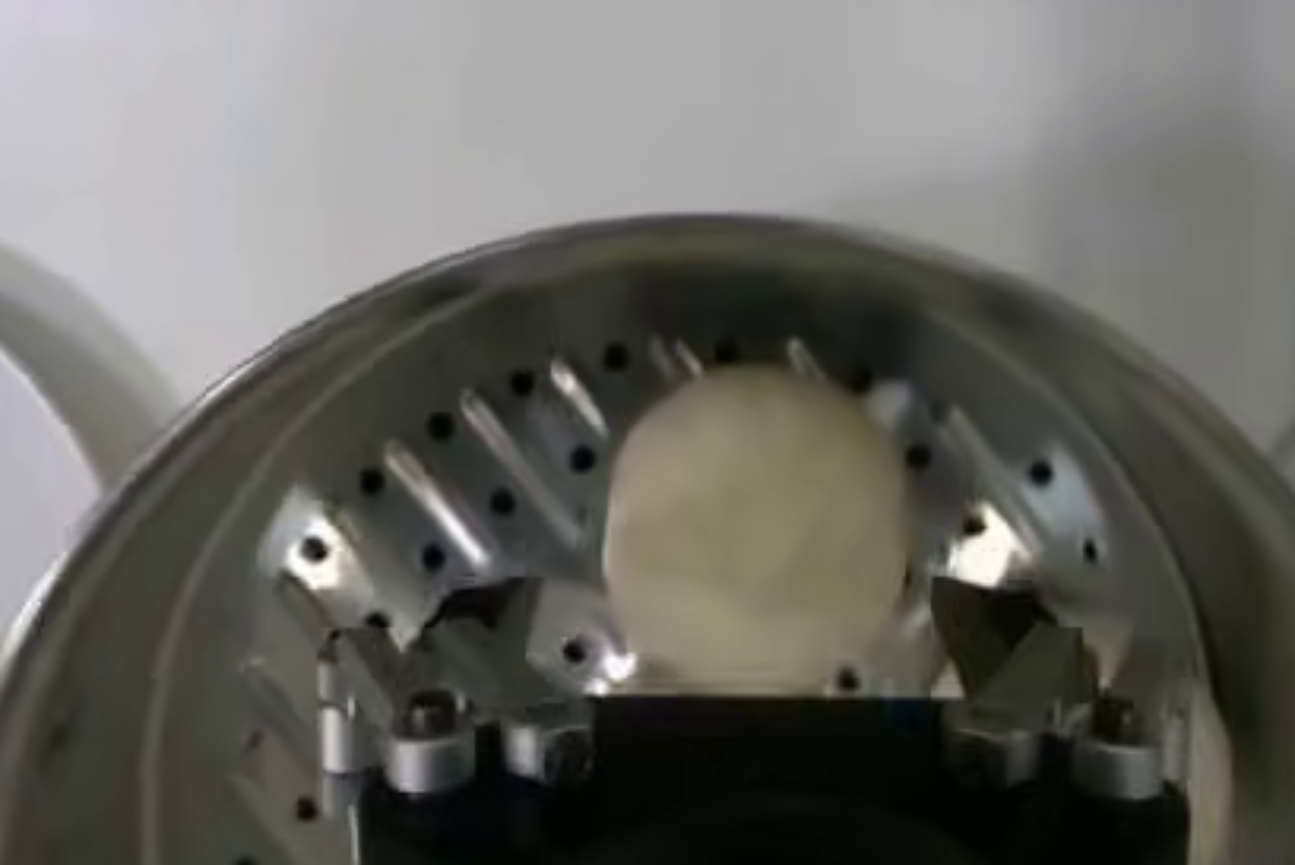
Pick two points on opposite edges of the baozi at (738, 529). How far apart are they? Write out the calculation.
Actual size ≈ 6.9 cm
Edges: (606, 529), (910, 529)
Size in the image = 910 − 606 = 304 px
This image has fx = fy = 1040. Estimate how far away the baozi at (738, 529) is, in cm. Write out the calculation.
Depth = focal length × actual size / size in the image = 1040 × 6.9 / 304 = 23.6 cm
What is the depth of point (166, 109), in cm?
39.7
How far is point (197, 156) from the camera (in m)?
0.399
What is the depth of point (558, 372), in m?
0.261
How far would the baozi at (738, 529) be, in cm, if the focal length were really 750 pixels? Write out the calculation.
Depth = focal length × actual size / size in the image = 750 × 6.9 / 304 = 17.0 cm
